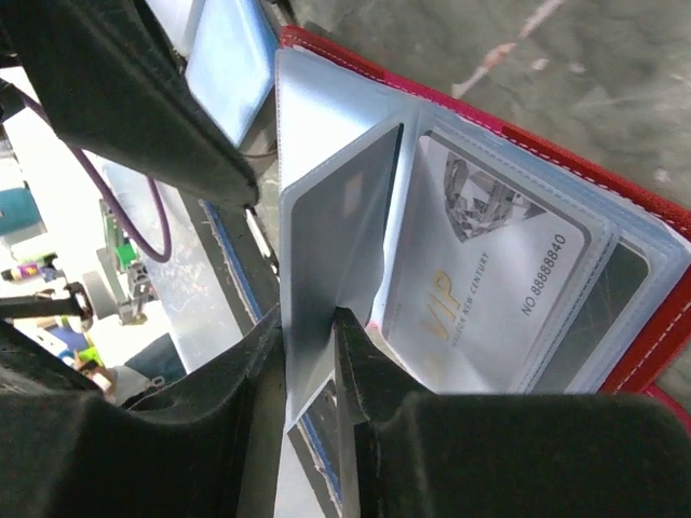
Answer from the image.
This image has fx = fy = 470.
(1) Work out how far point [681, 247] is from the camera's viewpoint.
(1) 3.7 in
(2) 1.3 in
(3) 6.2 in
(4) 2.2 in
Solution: 1
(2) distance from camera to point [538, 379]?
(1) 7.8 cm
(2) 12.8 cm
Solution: 2
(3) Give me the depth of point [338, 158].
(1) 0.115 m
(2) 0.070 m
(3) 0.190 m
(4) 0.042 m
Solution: 1
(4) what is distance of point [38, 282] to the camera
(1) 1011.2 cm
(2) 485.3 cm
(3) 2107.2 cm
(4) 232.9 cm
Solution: 4
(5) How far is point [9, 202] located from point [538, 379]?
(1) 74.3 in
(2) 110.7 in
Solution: 2
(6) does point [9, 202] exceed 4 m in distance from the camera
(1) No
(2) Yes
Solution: 1
